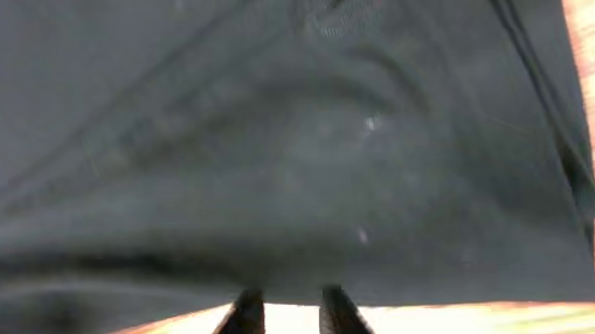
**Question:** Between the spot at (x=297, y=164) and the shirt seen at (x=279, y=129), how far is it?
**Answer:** 17 mm

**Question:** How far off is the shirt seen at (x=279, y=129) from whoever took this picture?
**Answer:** 159 mm

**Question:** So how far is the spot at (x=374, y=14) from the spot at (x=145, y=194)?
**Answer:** 142 mm

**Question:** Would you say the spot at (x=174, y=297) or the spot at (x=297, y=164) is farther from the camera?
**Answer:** The spot at (x=174, y=297)

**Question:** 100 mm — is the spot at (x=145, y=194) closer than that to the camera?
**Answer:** No

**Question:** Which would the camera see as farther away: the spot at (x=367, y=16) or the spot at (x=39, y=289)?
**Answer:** The spot at (x=39, y=289)

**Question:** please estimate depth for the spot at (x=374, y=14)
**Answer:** 131 mm

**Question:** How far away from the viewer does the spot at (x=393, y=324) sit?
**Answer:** 180 mm

